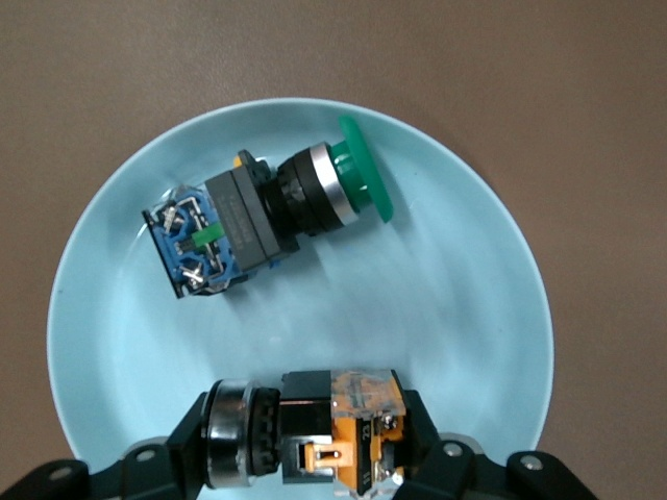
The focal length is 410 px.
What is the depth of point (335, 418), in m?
0.122
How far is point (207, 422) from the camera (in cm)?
12.5
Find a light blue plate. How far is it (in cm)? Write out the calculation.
Pixel: (431, 296)
Edges: (53, 288), (539, 275)
Apparent size = sqrt((539 - 53)^2 + (288 - 275)^2) = 486 px
True size ≈ 17.5 cm
Depth = focal length * true size / apparent size = 410 * 17.5 / 486 = 14.8 cm
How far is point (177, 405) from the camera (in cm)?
16.9
